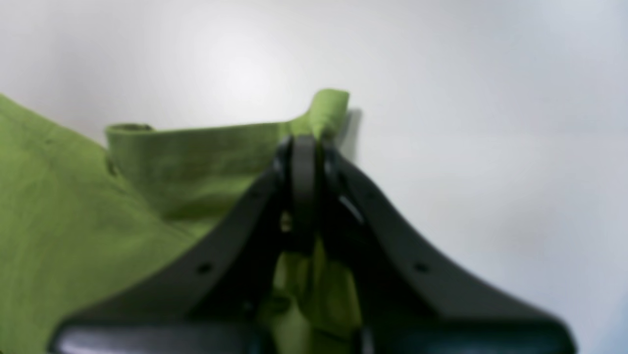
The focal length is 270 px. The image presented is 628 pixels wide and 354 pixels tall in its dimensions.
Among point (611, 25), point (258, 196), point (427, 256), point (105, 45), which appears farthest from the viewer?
point (105, 45)

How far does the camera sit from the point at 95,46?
0.168 metres

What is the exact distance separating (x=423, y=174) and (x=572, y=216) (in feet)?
0.213

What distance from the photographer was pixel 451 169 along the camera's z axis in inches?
5.04

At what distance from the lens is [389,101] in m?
0.136

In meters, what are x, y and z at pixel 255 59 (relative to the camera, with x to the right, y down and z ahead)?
(-0.033, -0.066, 0.149)

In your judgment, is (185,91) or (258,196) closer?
(258,196)

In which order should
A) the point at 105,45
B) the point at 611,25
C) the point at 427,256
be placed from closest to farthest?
the point at 427,256 < the point at 611,25 < the point at 105,45

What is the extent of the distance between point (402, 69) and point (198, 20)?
11.9cm

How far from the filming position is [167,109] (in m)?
0.156

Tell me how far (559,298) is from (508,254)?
27 millimetres

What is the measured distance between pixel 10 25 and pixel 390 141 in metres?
0.269

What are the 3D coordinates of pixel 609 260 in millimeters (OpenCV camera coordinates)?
(126, 36, 113)

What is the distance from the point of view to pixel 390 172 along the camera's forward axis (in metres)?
0.133

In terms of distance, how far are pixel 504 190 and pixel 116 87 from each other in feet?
0.725

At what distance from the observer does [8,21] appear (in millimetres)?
182

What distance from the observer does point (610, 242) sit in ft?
0.372

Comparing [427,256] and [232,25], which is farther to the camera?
[232,25]

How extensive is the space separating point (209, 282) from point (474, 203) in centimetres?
12.0

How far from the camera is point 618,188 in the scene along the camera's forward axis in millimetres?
115

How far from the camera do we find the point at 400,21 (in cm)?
13.7

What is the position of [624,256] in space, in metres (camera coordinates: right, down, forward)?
(0.132, 0.034, 0.111)
